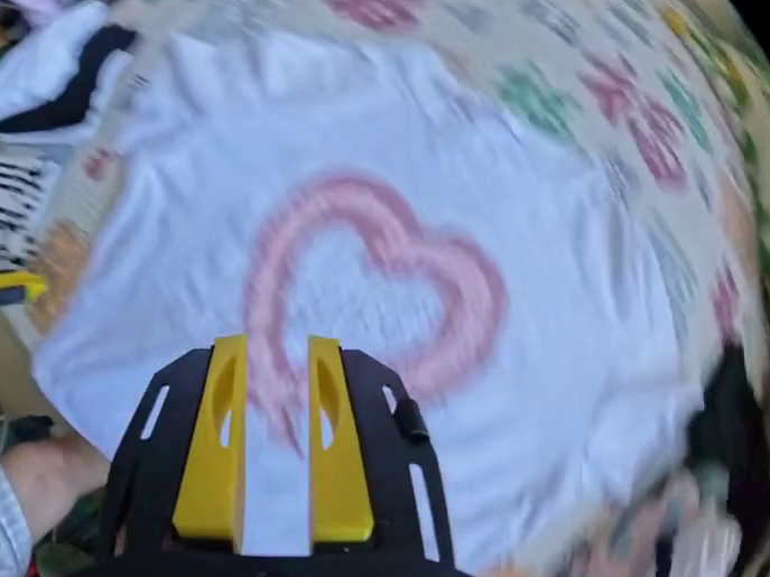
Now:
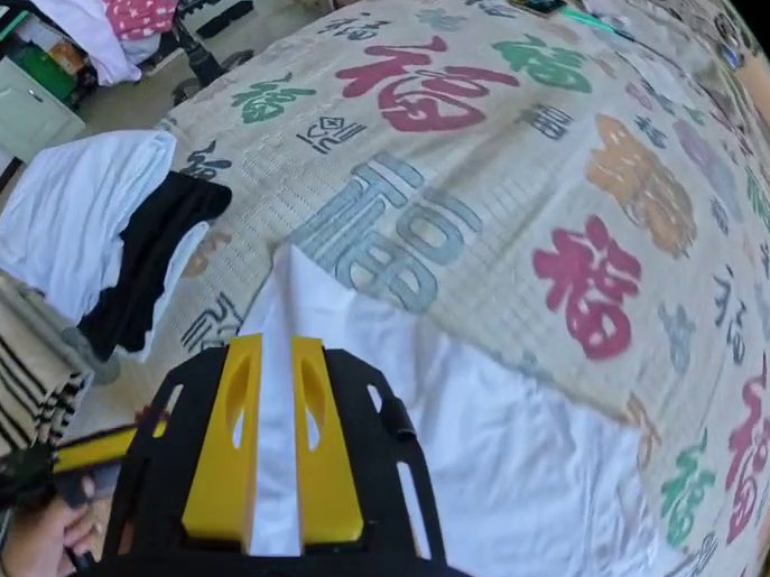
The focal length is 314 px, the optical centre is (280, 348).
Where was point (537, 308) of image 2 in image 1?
[344, 21]
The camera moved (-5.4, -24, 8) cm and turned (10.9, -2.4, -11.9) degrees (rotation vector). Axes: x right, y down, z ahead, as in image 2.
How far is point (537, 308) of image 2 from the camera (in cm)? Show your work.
Same point in image 1: (344, 21)
Lens distortion: too large to triangulate
Depth by eye ≈ 19.0 cm
